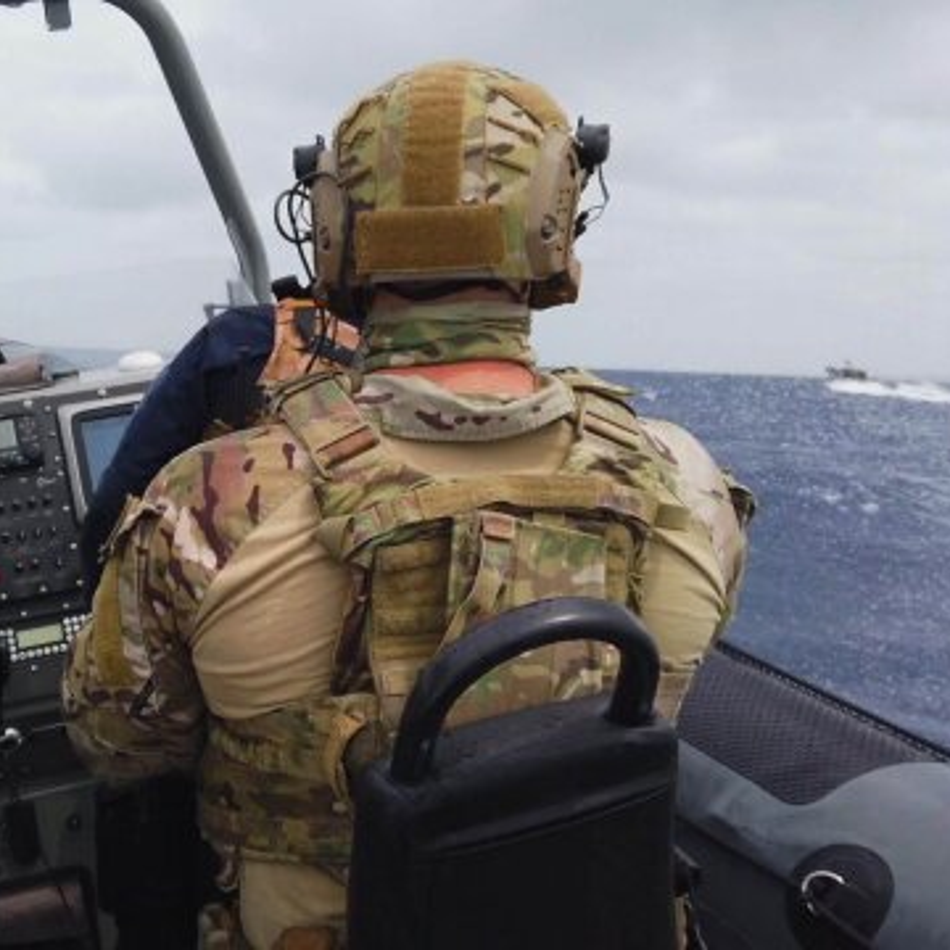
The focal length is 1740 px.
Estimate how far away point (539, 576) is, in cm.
153.7
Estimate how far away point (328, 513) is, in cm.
156.2
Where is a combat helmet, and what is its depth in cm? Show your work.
Pixel: (449, 186)
Edge pixels: (312, 204), (600, 164)
Size in pixels = sqrt((600 - 312)**2 + (204 - 164)**2) = 291 px
Real size ~ 27.7 cm
Distance = focal length * real size / size in pixels = 1740 * 27.7 / 291 = 165.6 cm
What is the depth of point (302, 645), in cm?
159.2
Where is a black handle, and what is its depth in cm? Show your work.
Pixel: (510, 647)
Edge pixels: (405, 708), (647, 634)
Size in pixels = sqrt((647 - 405)**2 + (708 - 634)**2) = 253 px
Real size ~ 19.3 cm
Distance = focal length * real size / size in pixels = 1740 * 19.3 / 253 = 132.7 cm
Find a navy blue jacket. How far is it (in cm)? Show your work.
Pixel: (183, 412)
Edge pixels: (83, 560), (267, 304)
Size in pixels = sqrt((267 - 83)**2 + (560 - 304)**2) = 315 px
Real size ~ 42.3 cm
Distance = focal length * real size / size in pixels = 1740 * 42.3 / 315 = 233.7 cm
